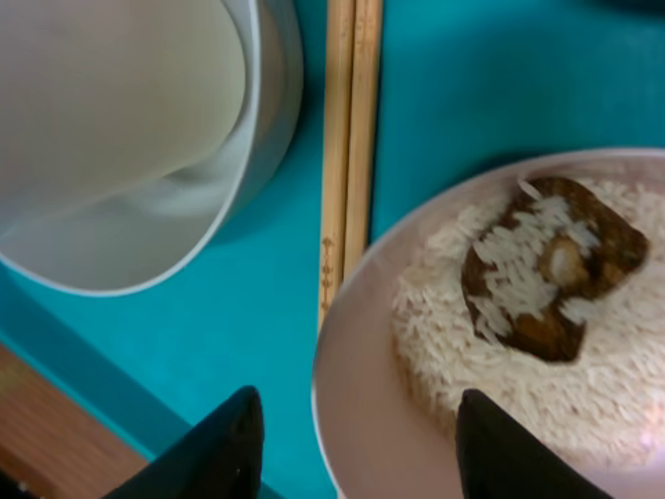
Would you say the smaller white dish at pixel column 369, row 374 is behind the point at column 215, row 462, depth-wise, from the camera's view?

yes

